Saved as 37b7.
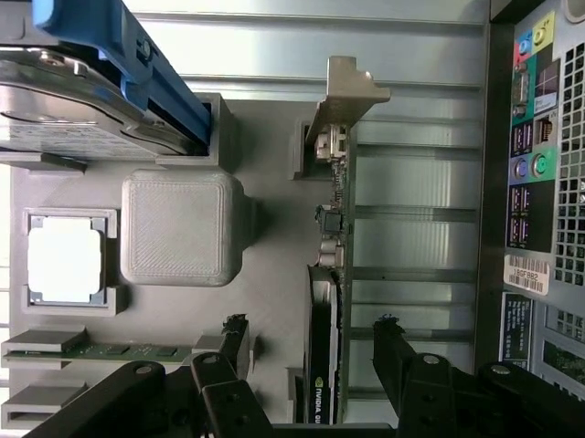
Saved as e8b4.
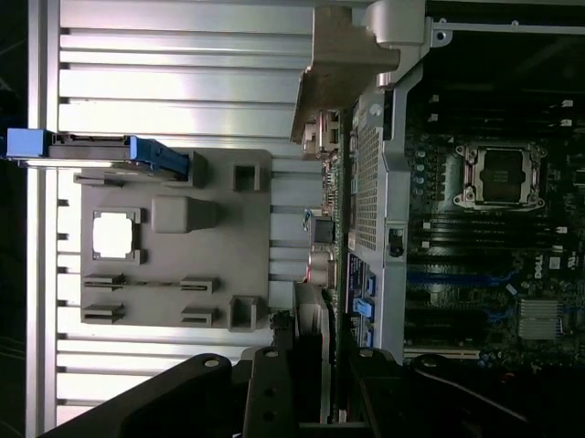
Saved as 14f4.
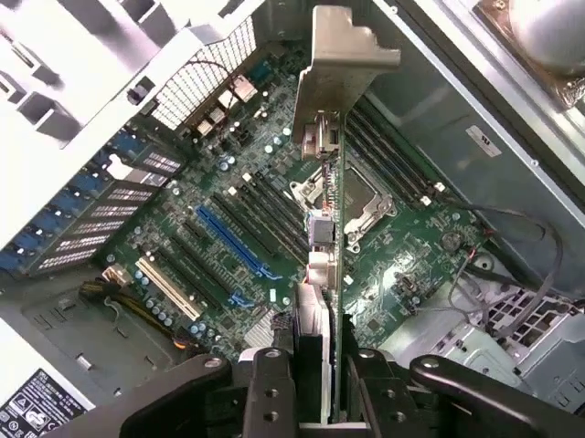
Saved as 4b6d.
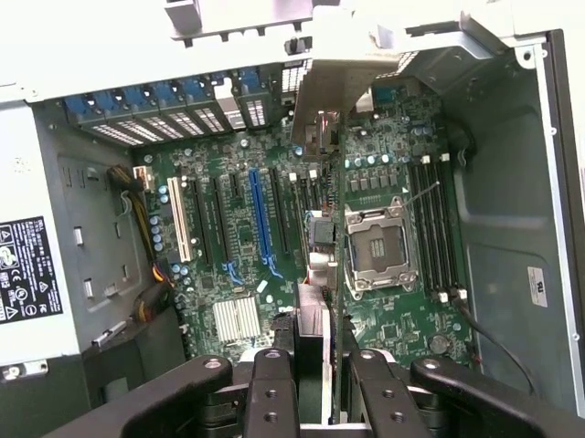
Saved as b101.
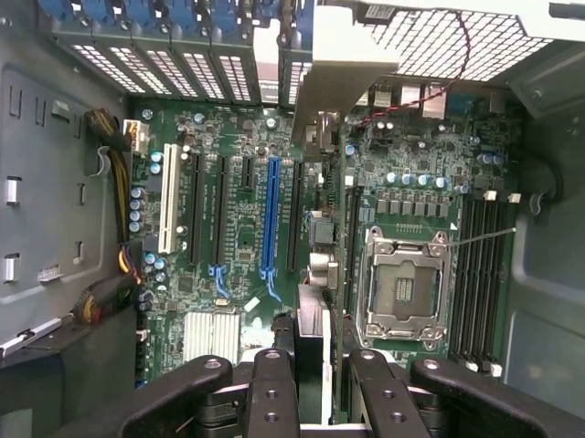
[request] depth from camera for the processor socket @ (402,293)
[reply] About 300 millimetres
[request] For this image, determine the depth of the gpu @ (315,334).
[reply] About 121 millimetres
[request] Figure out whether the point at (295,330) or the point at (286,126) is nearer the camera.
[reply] The point at (295,330)
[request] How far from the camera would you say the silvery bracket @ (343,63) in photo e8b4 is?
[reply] About 101 millimetres
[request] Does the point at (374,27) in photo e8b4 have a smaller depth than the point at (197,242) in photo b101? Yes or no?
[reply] Yes
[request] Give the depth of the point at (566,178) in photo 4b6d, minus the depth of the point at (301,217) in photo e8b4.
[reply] -185 millimetres
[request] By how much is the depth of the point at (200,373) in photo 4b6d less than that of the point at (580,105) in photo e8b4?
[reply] 286 millimetres
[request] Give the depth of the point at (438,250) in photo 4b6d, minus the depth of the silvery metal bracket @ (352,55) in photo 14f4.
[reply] 285 millimetres
